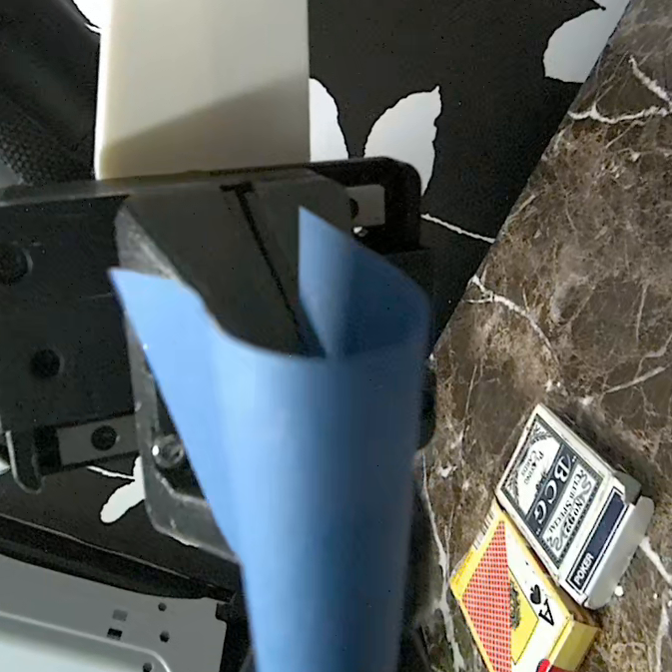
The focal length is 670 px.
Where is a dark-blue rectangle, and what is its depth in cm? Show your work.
Location: (617, 503)
Edges: (574, 589), (622, 495)
Size in the image = sqrt((622 - 574)^2 + (589 - 495)^2) = 106 px
True size: about 5.3 cm
Depth = focal length * true size / size in the image = 670 * 5.3 / 106 = 33.5 cm
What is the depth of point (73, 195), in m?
0.137
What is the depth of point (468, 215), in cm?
68.0
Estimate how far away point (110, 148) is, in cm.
13.1
